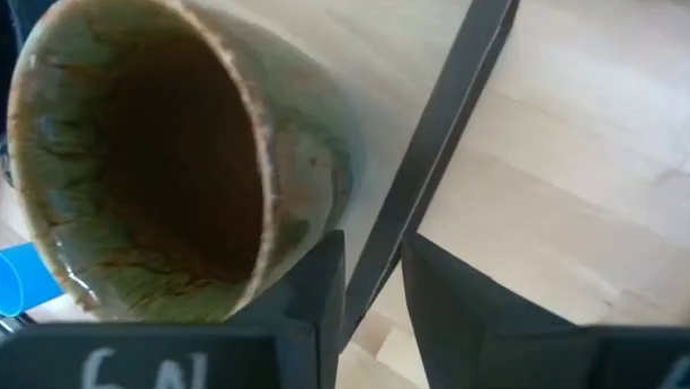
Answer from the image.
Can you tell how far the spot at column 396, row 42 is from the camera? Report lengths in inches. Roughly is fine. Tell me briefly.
The spot at column 396, row 42 lies at roughly 7 in from the camera.
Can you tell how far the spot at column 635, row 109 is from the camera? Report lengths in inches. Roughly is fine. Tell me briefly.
The spot at column 635, row 109 lies at roughly 10 in from the camera.
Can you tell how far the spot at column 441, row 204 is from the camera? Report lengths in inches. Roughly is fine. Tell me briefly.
The spot at column 441, row 204 lies at roughly 13 in from the camera.
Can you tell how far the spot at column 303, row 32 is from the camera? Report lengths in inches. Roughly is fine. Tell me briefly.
The spot at column 303, row 32 lies at roughly 7 in from the camera.
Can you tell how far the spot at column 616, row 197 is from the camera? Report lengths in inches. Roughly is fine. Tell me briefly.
The spot at column 616, row 197 lies at roughly 11 in from the camera.
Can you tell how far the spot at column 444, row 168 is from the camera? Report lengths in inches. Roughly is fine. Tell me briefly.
The spot at column 444, row 168 lies at roughly 13 in from the camera.
